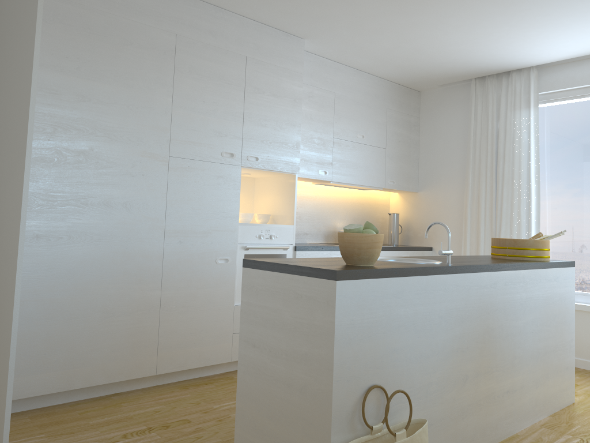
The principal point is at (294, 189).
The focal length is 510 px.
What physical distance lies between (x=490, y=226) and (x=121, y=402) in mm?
3651

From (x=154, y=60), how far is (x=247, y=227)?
1381 millimetres

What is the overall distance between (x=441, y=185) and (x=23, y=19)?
4386 mm

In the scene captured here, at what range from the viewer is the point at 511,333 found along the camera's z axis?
287cm

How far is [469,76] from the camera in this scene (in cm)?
518

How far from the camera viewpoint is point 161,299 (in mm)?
3396

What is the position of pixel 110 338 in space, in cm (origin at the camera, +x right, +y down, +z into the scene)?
(-114, 93, 316)

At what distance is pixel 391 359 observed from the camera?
7.02ft

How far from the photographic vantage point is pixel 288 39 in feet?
13.8

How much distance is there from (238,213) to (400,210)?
2.65 metres

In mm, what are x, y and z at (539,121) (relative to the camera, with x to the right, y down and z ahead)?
(2344, -646, 4899)

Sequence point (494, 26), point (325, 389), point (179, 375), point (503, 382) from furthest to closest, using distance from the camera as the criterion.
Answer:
point (494, 26), point (179, 375), point (503, 382), point (325, 389)

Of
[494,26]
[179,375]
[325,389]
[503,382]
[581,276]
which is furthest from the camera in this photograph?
[581,276]

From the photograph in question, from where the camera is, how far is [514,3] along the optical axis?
3518 mm

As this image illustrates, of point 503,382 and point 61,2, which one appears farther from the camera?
point 61,2

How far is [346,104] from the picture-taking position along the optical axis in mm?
4980

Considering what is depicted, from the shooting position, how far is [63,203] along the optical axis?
2.99 m

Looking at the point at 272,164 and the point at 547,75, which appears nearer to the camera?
the point at 272,164

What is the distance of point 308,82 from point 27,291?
286 cm

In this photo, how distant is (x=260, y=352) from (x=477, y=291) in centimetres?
118

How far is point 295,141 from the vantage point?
425 cm

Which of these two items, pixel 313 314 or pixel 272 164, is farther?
pixel 272 164

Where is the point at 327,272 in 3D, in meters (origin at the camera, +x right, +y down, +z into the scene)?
(0.13, 0.32, 1.97)
